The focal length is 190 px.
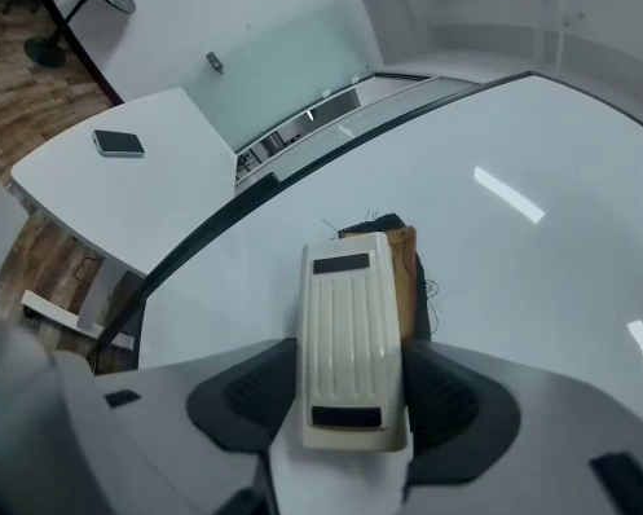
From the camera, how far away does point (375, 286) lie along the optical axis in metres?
0.097

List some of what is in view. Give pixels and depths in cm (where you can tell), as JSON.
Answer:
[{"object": "whiteboard", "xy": [553, 265]}, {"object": "cream ribbed eraser", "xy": [348, 338], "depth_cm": 9.2}]

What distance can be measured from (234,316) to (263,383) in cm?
11.9

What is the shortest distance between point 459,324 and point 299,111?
2.098 metres

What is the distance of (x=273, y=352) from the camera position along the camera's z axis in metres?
0.085

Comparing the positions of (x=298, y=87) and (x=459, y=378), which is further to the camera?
(x=298, y=87)

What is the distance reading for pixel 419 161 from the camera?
17.1cm

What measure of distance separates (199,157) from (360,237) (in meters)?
0.952

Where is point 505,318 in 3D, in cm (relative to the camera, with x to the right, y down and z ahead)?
(10.3, 3.7, 8.1)

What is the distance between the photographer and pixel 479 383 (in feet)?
0.143

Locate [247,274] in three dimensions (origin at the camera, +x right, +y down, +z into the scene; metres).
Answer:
(-0.075, 0.018, 0.196)

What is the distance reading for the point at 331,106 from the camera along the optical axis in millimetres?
1626

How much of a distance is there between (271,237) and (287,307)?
86 millimetres

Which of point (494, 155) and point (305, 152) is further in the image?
point (305, 152)

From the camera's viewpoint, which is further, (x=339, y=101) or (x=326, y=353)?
(x=339, y=101)

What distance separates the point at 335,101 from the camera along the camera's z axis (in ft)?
5.223

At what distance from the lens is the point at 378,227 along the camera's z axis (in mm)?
118

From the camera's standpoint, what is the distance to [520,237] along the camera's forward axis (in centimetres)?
9.4
